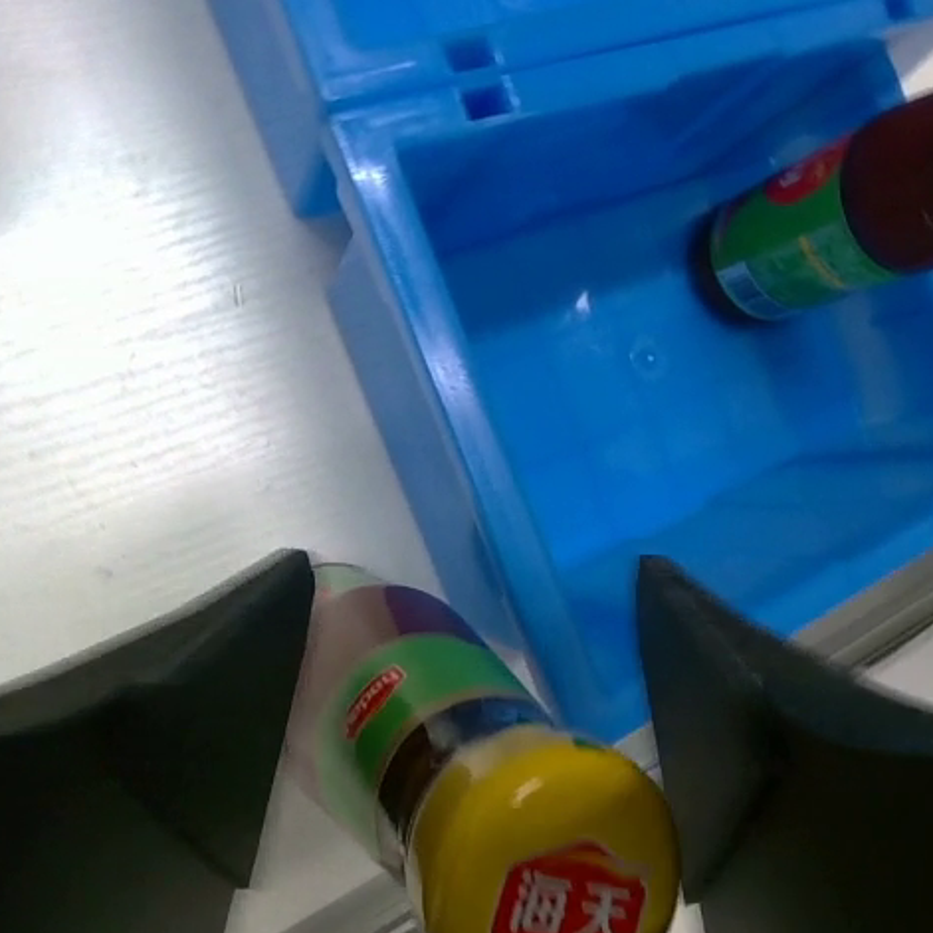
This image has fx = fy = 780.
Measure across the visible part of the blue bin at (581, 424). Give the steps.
Real size ≈ 15.4 cm
Opposite edges: (557, 60), (823, 613)
Size in the image = √((823 − 557)² + (613 − 60)²) = 614 px
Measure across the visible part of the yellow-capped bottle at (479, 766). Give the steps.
Real size ≈ 3.2 cm
Opposite edges: (391, 870), (535, 701)
Size in the image = √((535 − 391)² + (870 − 701)²) = 222 px
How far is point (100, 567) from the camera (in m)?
0.24
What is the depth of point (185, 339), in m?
0.25
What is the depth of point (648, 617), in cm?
13.0
